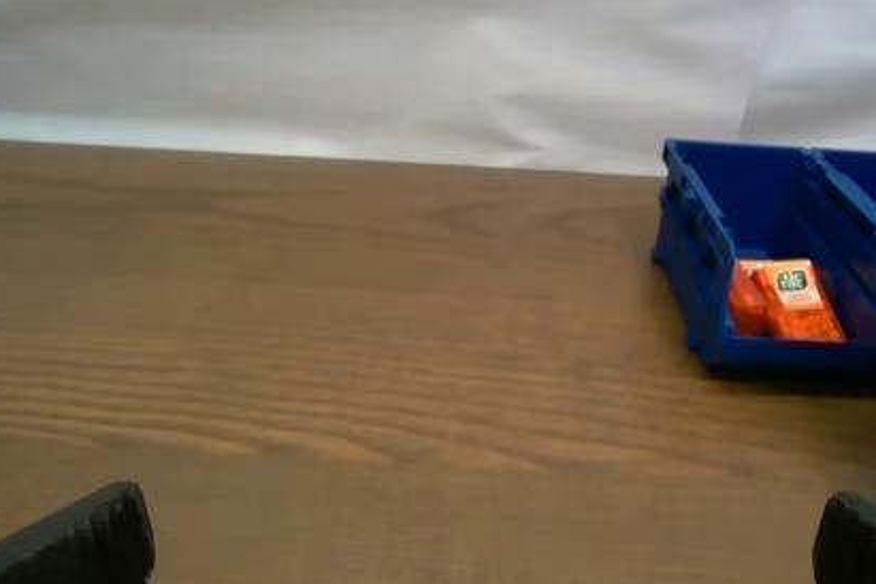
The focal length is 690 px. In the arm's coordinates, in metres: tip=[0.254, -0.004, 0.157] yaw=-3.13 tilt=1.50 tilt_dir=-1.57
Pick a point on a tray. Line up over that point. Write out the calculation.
Tray: pixel (719, 246)
Going straight down, the gripper lands: below the image
Error right in the image ~ 0.122 m
Error up in the image ~ 0.267 m
Image right, in the arm's axes = (cos(yaw), sin(yaw)) = (cos(-3.13), sin(-3.13)) = (-1.000, -0.012)
Image up, in the arm's axes = (-sin(yaw), cos(yaw)) = (0.012, -1.000)
Move = error right * image right + error up * image up = 0.122 * (-1.000, -0.012) + 0.267 * (0.012, -1.000) = (-0.119, -0.268) m
Target = tip + move = (0.254, -0.004) + (-0.119, -0.268) = (0.135, -0.272) m
Distance to move = sqrt((-0.119)**2 + (-0.268)**2) = 0.293 m
Lined up before moving (within 0.02 m)? 0.293 >= 0.02, so no
